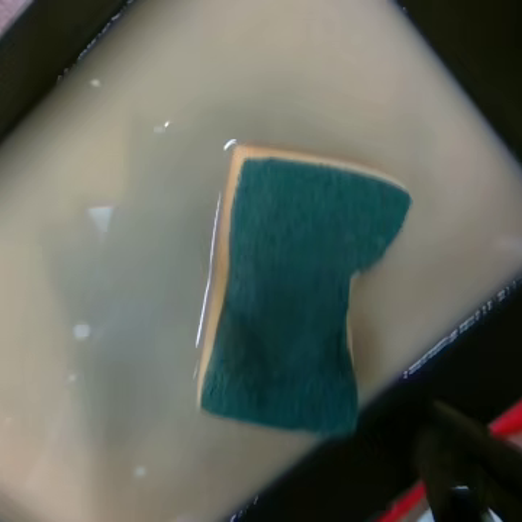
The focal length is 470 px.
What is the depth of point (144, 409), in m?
0.190
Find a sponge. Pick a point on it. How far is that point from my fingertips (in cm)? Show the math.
Where the fingertips would meet: at (197, 428), depth ≈ 9.5 cm
Sponge: at (313, 209), depth ≈ 14.5 cm
Ahead = object depth - fingertip depth = 14.5 - 9.5 = 5.0 cm
Right of the fingertips ≈ 3.5 cm
Down from the fingertips ≈ -5.0 cm
Distance = √(ahead² + right² + down²) = √(5.0² + 3.5² + (-5.0)²) = 7.9 cm
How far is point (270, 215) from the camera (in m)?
0.146
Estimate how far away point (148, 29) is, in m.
0.158
